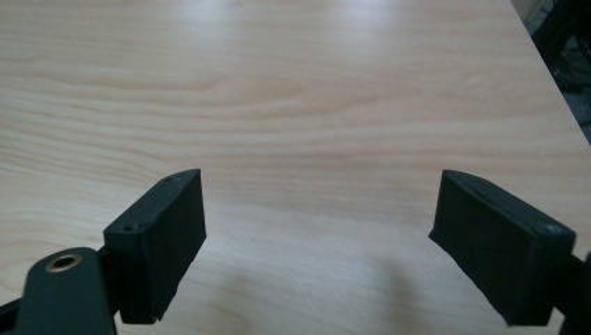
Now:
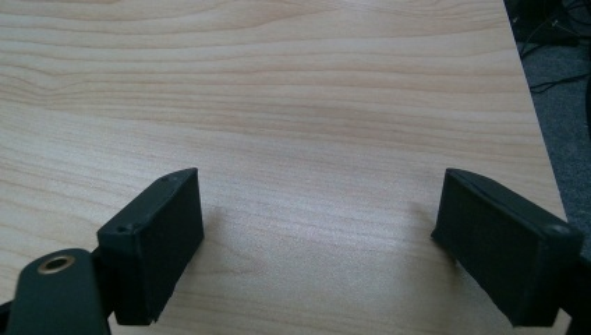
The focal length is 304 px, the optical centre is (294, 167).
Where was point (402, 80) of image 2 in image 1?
[482, 163]
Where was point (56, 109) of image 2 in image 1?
hidden
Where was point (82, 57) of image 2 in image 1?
[186, 142]
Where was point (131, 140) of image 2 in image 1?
[244, 224]
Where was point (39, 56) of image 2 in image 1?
[148, 141]
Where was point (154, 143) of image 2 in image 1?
[266, 227]
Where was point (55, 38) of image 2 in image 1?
[159, 123]
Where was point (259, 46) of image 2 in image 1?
[346, 131]
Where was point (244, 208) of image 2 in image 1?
[363, 294]
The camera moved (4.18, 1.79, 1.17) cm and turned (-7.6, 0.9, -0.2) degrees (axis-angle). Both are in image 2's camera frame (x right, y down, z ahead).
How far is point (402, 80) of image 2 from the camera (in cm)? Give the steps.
Same point in image 1: (482, 163)
Lens distortion: small
With the camera's turn undone = (482, 163) rotated by (7.6, -0.9, 0.2) degrees = (477, 123)
Parallax in x = 477 - 402 = 75 px
Pixels from centre = 477 - 294 = 183 px
Depth = (focal length × move right - pixels from centre × move ahead) / parallax = (304 × 4.18 - 183 × 1.17) / 75 = (1270.72 - 214.11) / 75 = 1056.61 / 75 = 14.1 cm
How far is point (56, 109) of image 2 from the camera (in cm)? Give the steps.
Same point in image 1: hidden, so can't triangulate
Estimated depth ≈ 12.9 cm
